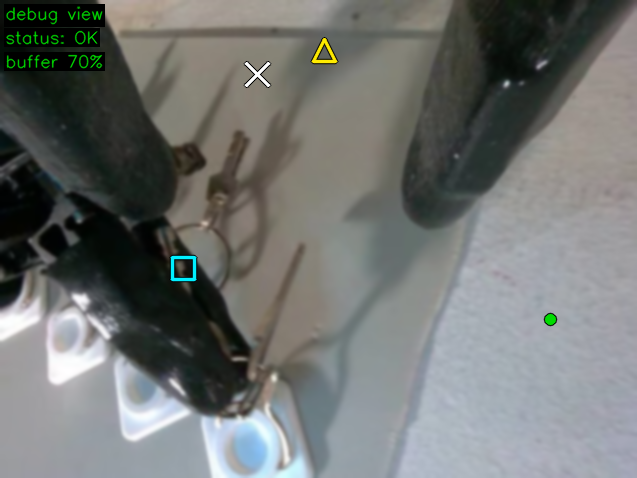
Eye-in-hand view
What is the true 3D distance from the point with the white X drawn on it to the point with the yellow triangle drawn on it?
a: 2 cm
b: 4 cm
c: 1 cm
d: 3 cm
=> b
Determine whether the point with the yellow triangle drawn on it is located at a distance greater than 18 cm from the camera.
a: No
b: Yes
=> b
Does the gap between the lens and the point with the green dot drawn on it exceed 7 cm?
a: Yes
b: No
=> a
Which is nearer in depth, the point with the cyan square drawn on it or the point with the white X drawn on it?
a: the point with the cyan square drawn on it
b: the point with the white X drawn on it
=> a
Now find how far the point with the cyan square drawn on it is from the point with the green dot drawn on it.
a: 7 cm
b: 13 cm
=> b
